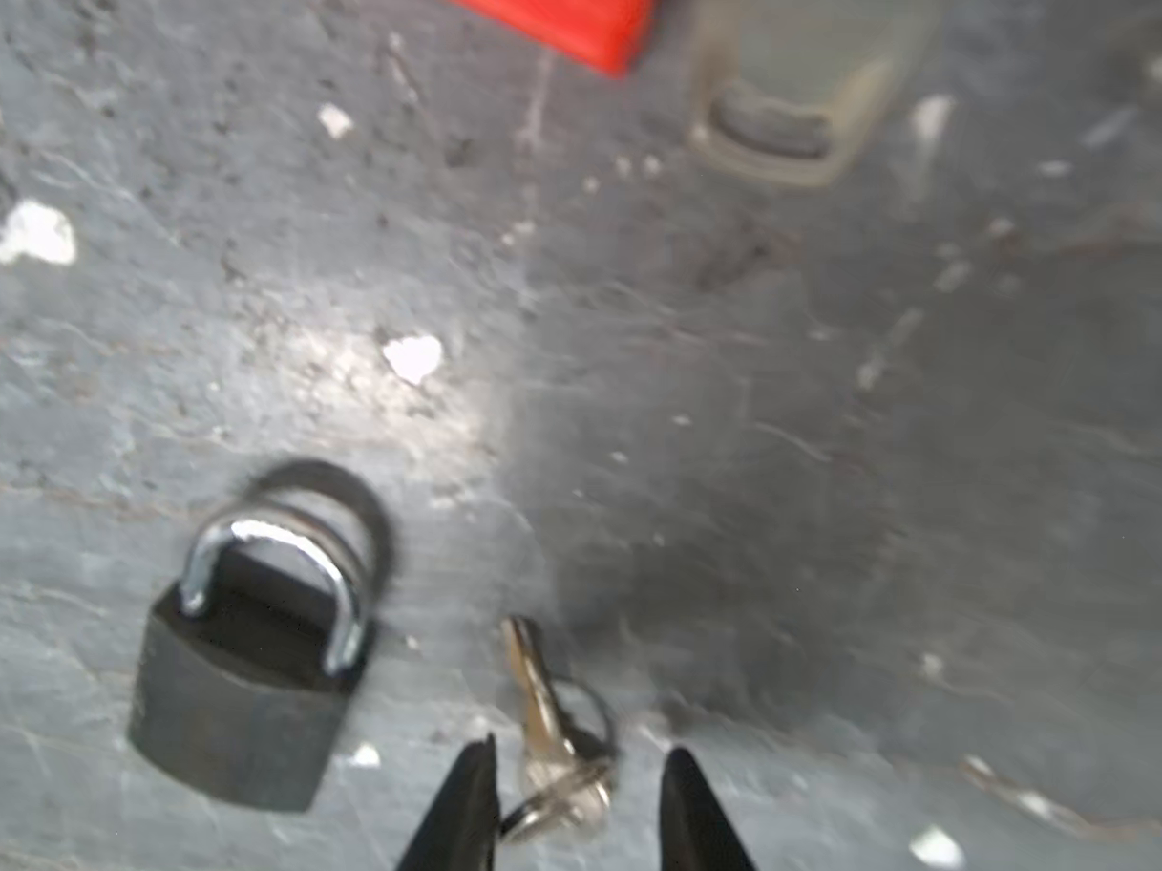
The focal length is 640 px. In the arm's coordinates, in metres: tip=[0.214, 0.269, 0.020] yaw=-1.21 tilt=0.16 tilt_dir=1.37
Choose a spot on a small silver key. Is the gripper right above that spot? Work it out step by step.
Small silver key: at (557, 754)
Where the gripper would land: (579, 714)
Offset right in the image ≈ -0.003 m
Offset up in the image ≈ -0.008 m
Image right, in the arm's axes = (cos(yaw), sin(yaw)) = (cos(-1.21), sin(-1.21)) = (0.353, -0.936)
Image up, in the arm's axes = (-sin(yaw), cos(yaw)) = (0.936, 0.353)
Move = offset right × image right + offset up × image up = -0.003 × (0.353, -0.936) + (-0.008) × (0.936, 0.353) = (-0.009, 0.000) m
New position = tip + move = (0.214, 0.269) + (-0.009, 0.000) = (0.205, 0.269) m
Length of the move = √((-0.009)² + 0.000²) = 0.009 m
Lined up (within 0.02 m)? 0.009 < 0.02, so yes
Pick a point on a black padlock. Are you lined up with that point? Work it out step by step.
Black padlock: at (243, 708)
Where the gripper would land: (579, 714)
Offset right in the image ≈ -0.048 m
Offset up in the image ≈ 0.008 m
Image right, in the arm's axes = (cos(yaw), sin(yaw)) = (cos(-1.21), sin(-1.21)) = (0.353, -0.936)
Image up, in the arm's axes = (-sin(yaw), cos(yaw)) = (0.936, 0.353)
Move = offset right × image right + offset up × image up = -0.048 × (0.353, -0.936) + 0.008 × (0.936, 0.353) = (-0.009, 0.048) m
New position = tip + move = (0.214, 0.269) + (-0.009, 0.048) = (0.205, 0.317) m
Length of the move = √((-0.009)² + 0.048²) = 0.049 m
Lined up (within 0.02 m)? 0.049 ≥ 0.02, so no
